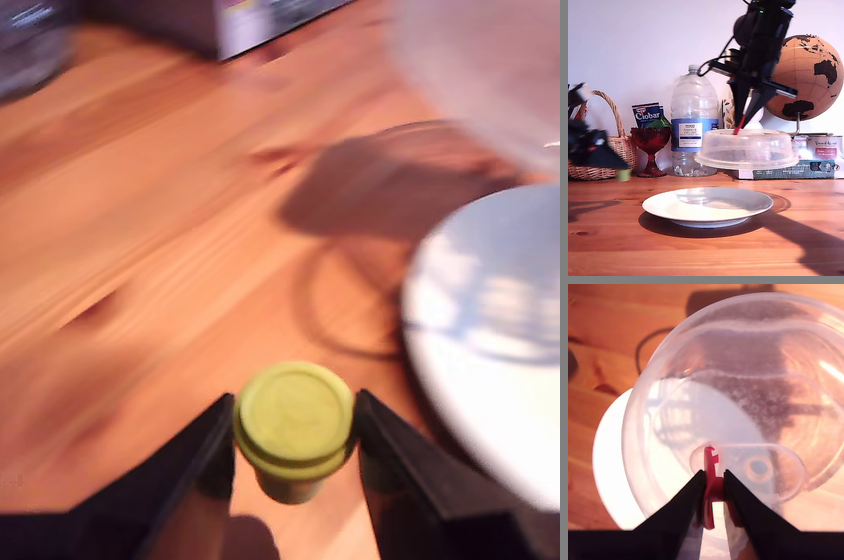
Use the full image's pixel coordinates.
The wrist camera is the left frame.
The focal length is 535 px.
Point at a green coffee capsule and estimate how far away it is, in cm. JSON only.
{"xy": [293, 423], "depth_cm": 12.2}
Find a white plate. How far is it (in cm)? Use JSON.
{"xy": [534, 355], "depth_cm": 22.6}
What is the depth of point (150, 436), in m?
0.202
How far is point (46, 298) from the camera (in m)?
0.243
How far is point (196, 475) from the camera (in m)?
0.095
